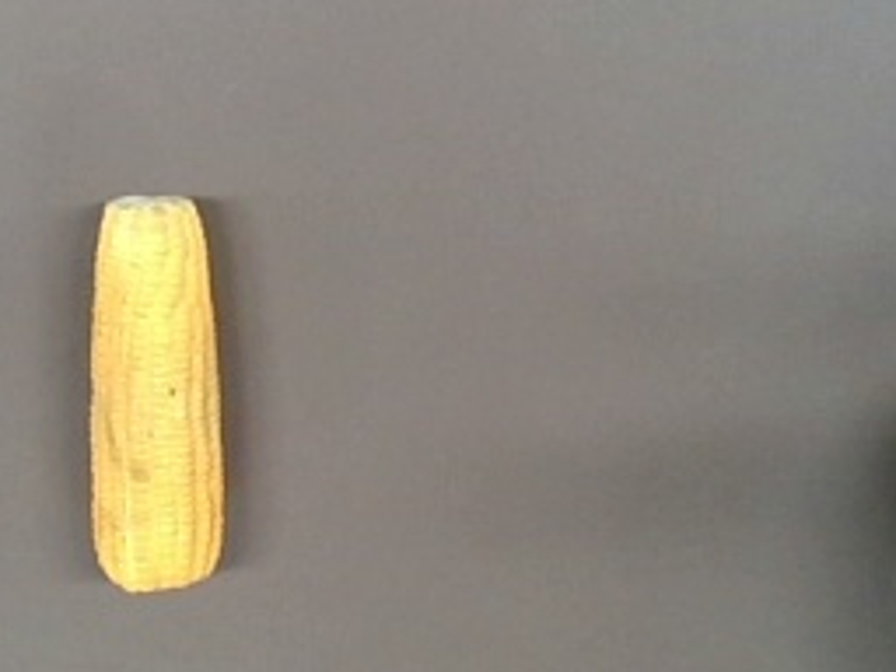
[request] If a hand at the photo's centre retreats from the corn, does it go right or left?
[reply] right
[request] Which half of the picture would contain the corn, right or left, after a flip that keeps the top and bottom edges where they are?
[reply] right
